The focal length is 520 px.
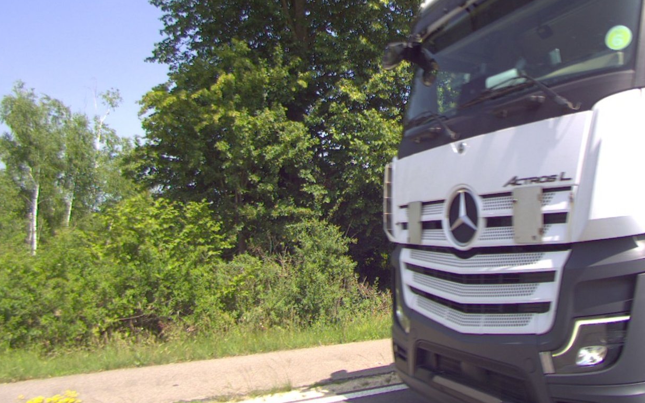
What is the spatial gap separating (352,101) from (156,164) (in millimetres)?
5726

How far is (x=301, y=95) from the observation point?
13714 millimetres

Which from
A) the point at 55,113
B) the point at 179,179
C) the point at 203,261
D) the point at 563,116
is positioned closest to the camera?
the point at 563,116

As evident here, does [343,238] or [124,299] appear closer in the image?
[124,299]

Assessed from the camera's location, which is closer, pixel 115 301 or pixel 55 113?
pixel 115 301

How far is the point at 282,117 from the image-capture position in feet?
42.9

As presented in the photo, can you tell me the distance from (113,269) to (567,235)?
7.41 metres

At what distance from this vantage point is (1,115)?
94.6 feet

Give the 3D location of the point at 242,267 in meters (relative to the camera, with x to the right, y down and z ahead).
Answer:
(-1.50, 1.22, 10.22)

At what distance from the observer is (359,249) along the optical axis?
1799 centimetres

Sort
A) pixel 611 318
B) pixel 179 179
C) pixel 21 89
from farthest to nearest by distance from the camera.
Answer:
pixel 21 89
pixel 179 179
pixel 611 318

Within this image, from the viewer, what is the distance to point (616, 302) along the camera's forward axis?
11.3 feet

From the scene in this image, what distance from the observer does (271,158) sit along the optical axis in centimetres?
1207

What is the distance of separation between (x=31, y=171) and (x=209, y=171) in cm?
2253

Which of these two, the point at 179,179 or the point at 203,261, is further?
the point at 179,179

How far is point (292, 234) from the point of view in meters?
11.7

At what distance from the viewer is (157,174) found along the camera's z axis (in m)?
15.1

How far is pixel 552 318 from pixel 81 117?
95.2 ft

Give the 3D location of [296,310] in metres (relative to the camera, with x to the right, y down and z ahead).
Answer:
(-0.50, 2.10, 10.53)

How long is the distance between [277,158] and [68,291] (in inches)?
194

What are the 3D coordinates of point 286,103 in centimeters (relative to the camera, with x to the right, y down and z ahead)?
(-93, -256, 1443)

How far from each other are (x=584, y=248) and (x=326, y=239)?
712 centimetres

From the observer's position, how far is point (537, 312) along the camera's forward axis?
4119 mm
